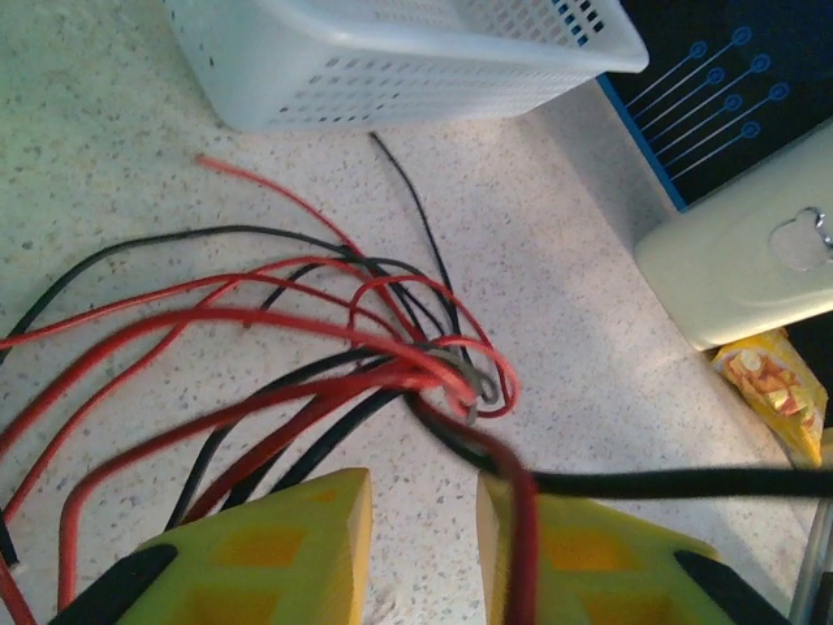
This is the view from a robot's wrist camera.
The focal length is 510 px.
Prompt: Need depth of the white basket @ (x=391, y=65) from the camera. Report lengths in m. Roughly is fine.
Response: 0.23 meters from the camera.

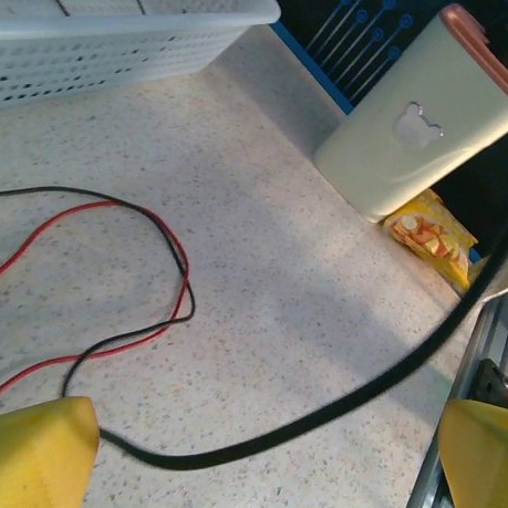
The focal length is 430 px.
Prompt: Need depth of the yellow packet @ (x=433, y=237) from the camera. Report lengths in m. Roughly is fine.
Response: 0.52 meters from the camera.

